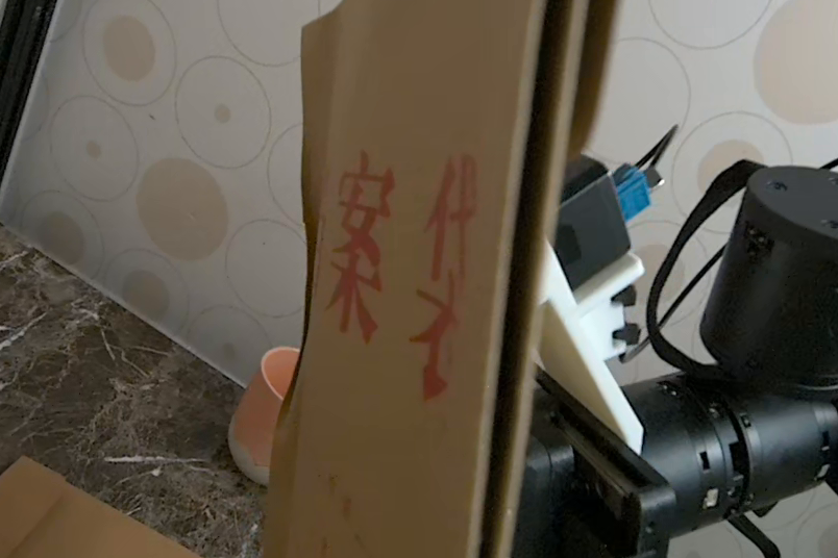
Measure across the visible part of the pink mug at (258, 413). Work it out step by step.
True size ≈ 10.9 cm
Opposite edges: (244, 473), (274, 349)
Apparent size = √((274 − 244)² + (473 − 349)²) = 128 px
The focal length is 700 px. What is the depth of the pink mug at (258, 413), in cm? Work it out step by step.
Distance from the camera = focal length × true size / apparent size = 700 × 10.9 / 128 = 59.6 cm
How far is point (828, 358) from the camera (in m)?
0.23
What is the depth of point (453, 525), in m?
0.07
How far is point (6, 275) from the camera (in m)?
0.67
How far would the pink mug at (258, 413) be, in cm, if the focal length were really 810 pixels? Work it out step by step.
Distance from the camera = focal length × true size / apparent size = 810 × 10.9 / 128 = 69.0 cm
